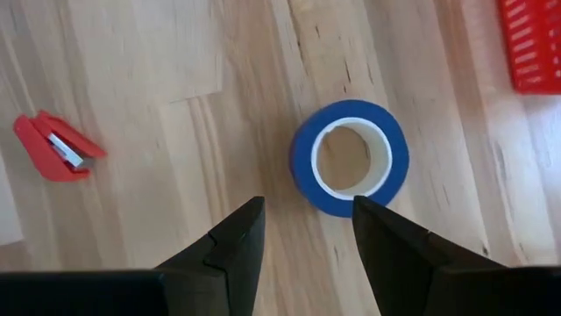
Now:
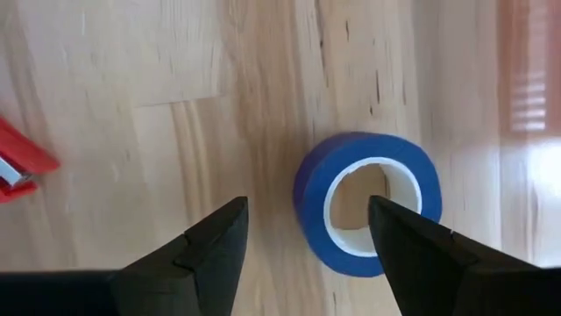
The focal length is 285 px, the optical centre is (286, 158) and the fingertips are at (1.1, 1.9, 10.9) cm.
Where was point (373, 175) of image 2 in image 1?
[349, 133]
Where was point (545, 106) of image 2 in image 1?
[490, 70]
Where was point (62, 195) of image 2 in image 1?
[109, 178]
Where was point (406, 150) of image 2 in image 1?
[371, 110]
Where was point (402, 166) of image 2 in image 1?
[370, 123]
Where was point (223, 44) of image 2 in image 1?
[223, 52]
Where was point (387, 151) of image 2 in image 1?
[357, 112]
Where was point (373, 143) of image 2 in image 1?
[344, 107]
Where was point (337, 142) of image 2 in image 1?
[317, 113]
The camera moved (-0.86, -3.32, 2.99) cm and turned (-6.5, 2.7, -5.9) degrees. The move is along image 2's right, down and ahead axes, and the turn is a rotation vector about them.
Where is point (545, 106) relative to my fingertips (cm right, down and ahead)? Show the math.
Same point in image 1: (490, 70)
Lens distortion: small
Without the rotation = (490, 70) rotated by (6.5, -2.7, 5.9) degrees = (487, 58)
Disparity in x = 487 - 545 = -58 px
Pixels from centre = 487 - 286 = 201 px
Depth = (focal length * move right - pixels from centre * move ahead) / disparity = (285 * (-0.86) - 201 * 2.99) / (-58) = (-245.1 - 600.99) / (-58) = -846.09 / (-58) = 14.6 cm
Right of the camera = (x - centre x) * depth / focal length = (545 - 286) * 14.6 / 285 = 13.3 cm
Down from the camera = (y - centre y) * depth / focal length = (106 - 158) * 14.6 / 285 = -2.7 cm
Offset = (right, down, depth) - fingertips = (13.3, -2.7, 14.6) - (1.1, 1.9, 10.9) = (12.2, -4.6, 3.7) cm
Is that point where the fingertips would close? no
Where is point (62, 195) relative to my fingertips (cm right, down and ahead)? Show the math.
Same point in image 1: (109, 178)
Lens distortion: small
Without the rotation = (109, 178) rotated by (6.5, -2.7, 5.9) degrees = (90, 126)
Disparity in y = 126 - 195 = -69 px
Pixels from centre = 126 - 158 = -32 px
Depth = (focal length * move down - pixels from centre * move ahead) / disparity = (285 * (-3.32) - (-32) * 2.99) / (-69) = (-946.2 - (-95.68)) / (-69) = -850.52 / (-69) = 12.3 cm
Right of the camera = (x - centre x) * depth / focal length = (62 - 286) * 12.3 / 285 = -9.7 cm
Down from the camera = (y - centre y) * depth / focal length = (195 - 158) * 12.3 / 285 = 1.6 cm
Offset = (right, down, depth) - fingertips = (-9.7, 1.6, 12.3) - (1.1, 1.9, 10.9) = (-10.8, -0.3, 1.4) cm
Is that point where the fingertips would close? no
